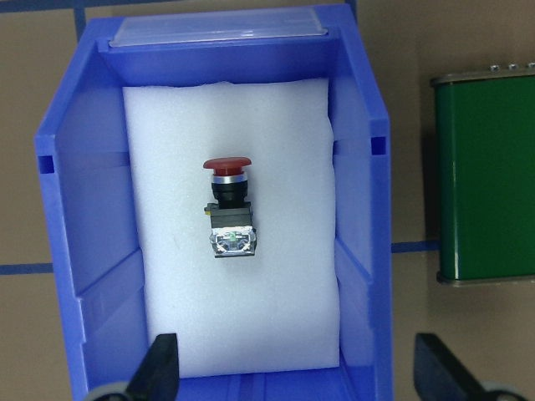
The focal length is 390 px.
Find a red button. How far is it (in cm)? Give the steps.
Location: (226, 166)
Endpoints: (203, 166), (242, 166)
Size in pixels = 242 - 203 = 39 px
True size: about 3.0 cm
Depth = focal length * true size / size in pixels = 390 * 3.0 / 39 = 30.0 cm
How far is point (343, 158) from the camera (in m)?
0.291
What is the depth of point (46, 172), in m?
0.222
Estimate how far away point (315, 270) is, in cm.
34.1
